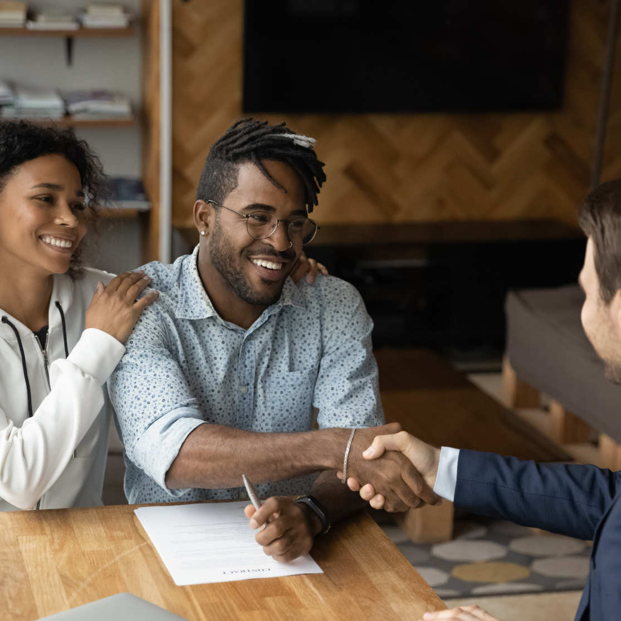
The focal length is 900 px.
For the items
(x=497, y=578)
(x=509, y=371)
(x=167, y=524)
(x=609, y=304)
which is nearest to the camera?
(x=609, y=304)

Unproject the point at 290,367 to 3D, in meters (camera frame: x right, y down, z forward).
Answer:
(-0.04, 0.10, 1.61)

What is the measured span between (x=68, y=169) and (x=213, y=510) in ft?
2.22

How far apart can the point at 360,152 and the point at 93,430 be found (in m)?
3.07

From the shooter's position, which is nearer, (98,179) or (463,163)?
(98,179)

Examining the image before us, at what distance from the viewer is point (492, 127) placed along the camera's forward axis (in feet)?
15.0

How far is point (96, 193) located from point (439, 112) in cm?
294

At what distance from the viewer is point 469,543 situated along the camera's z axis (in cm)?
256

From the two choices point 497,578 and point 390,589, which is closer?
point 390,589

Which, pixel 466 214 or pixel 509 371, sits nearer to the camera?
pixel 509 371

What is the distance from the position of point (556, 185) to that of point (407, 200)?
2.66 feet

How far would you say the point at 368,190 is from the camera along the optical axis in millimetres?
4469

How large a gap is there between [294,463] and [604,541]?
1.49ft

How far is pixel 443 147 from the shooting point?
14.9 ft

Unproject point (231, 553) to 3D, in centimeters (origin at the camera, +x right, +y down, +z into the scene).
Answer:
(-11, 33, 122)

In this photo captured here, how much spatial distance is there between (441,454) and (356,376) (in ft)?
0.99

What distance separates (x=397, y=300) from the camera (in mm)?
4246

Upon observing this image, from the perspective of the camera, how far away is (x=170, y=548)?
4.01 ft

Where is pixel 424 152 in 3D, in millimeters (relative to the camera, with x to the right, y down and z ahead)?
(572, -792, 4504)

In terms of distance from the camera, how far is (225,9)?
13.5 feet

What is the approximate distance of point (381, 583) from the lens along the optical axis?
1.18 metres

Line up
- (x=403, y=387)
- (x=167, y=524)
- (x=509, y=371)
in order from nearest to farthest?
(x=167, y=524)
(x=403, y=387)
(x=509, y=371)

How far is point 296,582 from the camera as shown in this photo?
117cm
